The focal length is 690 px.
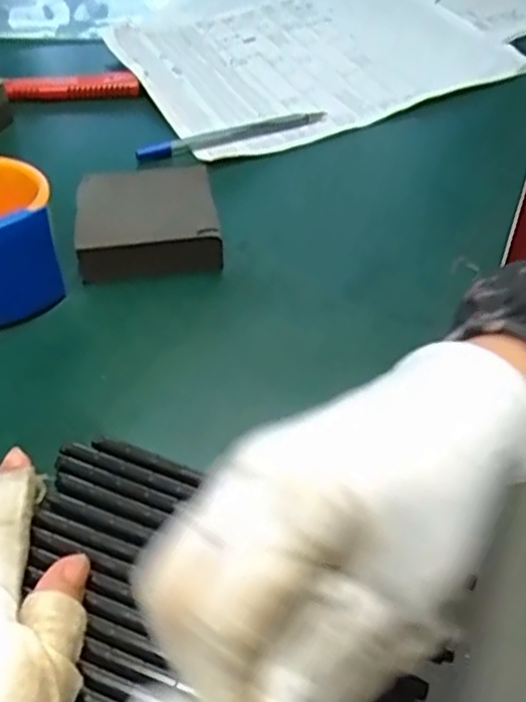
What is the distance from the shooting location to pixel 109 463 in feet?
1.007

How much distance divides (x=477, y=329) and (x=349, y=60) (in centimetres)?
42.7

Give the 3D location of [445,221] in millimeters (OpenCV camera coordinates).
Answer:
(110, -78, 428)

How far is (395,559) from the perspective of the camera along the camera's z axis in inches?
6.87

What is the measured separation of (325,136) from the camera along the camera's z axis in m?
0.514

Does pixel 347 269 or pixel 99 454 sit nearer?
pixel 99 454

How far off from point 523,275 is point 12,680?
0.211m

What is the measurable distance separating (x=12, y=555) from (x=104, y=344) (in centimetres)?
13.5

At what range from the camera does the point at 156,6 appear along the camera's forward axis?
2.135ft

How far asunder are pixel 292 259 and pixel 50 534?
0.214m

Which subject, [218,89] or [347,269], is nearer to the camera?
[347,269]

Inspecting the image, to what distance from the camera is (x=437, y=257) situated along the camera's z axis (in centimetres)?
41.5

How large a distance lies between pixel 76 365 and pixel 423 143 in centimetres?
29.5

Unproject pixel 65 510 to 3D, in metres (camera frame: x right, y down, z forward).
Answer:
(-0.085, 0.069, 0.293)

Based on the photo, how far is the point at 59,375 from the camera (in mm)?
355

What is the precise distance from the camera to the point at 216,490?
186 millimetres

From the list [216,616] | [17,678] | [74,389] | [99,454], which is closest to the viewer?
[216,616]

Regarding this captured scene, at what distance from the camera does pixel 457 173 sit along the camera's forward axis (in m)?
0.469

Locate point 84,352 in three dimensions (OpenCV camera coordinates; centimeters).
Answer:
(-9.4, 0.1, 36.5)

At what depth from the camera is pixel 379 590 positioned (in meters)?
0.176

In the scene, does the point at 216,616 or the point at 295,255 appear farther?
the point at 295,255

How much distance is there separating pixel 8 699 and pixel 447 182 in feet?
1.286

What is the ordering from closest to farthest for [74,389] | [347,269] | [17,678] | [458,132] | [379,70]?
[17,678] < [74,389] < [347,269] < [458,132] < [379,70]
